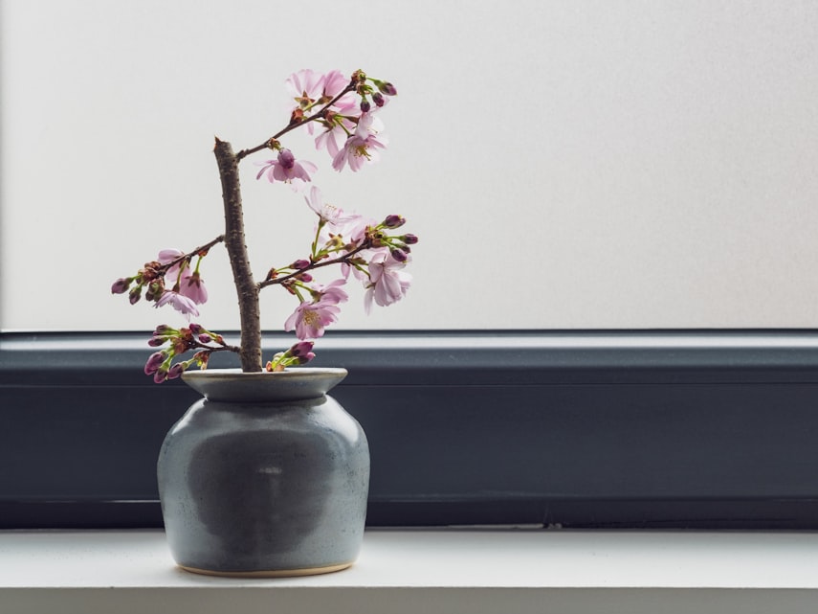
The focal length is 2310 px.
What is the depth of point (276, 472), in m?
1.182
